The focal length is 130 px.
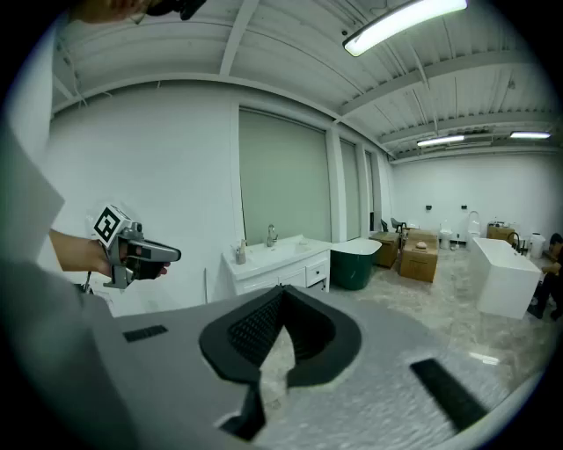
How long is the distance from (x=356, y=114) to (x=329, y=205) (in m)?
1.860

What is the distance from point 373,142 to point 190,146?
12.871 feet

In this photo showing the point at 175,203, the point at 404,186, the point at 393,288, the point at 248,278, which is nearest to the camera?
the point at 248,278

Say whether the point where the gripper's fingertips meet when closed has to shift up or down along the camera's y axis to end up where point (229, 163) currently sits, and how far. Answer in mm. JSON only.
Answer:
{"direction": "up", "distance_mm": 664}

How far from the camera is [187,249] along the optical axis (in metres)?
1.089

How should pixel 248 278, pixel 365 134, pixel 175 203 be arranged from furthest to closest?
pixel 365 134 > pixel 175 203 > pixel 248 278

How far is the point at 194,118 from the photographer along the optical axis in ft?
3.334

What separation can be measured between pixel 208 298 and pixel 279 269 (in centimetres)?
87.5

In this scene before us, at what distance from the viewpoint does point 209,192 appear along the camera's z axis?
1.181 m

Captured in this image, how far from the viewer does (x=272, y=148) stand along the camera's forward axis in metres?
1.630

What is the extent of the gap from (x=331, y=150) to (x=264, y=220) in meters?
1.714

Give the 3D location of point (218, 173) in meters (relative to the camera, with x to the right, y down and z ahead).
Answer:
(-0.656, -0.493, 1.211)

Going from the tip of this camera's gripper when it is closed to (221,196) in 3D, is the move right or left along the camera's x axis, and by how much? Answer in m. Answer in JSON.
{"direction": "left", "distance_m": 0.619}

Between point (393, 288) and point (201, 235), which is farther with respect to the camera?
point (393, 288)

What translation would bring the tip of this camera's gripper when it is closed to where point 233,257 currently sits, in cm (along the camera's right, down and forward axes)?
(-46.3, 27.7, 106.7)

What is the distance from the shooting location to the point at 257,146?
59.92 inches

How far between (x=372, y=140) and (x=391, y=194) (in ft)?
6.371

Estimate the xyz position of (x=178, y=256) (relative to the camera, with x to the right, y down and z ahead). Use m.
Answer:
(-0.220, 0.070, 0.229)

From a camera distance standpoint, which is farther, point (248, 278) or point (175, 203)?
point (175, 203)

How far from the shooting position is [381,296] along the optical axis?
1.389 meters

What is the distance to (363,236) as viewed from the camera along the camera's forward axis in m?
2.782

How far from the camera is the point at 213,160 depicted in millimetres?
1172

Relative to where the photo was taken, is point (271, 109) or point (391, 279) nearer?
point (271, 109)

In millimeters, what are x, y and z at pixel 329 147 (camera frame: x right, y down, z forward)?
(812, -1351, 2126)

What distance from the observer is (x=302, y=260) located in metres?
1.167

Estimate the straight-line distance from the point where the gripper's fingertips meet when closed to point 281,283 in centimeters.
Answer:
106.5

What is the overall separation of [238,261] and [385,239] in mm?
2477
